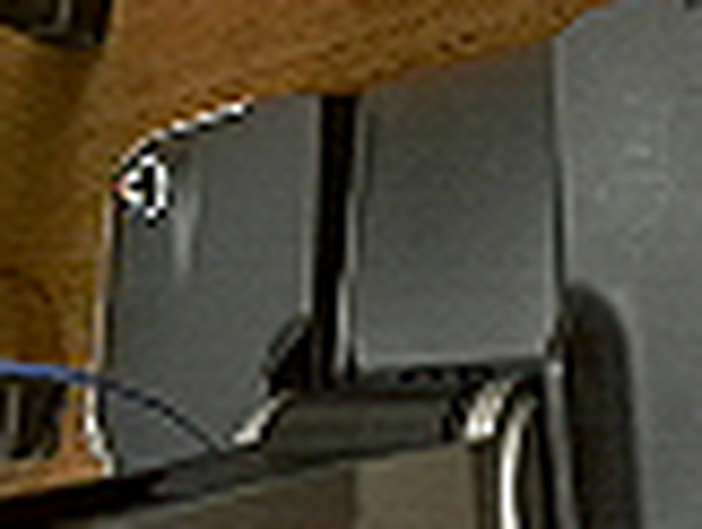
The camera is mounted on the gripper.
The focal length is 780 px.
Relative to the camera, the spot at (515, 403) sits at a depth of 15.9 in.
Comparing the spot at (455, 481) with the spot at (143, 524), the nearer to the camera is the spot at (143, 524).
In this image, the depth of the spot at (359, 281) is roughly 24.0 in.
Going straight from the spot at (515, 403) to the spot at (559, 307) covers 4.3 in.
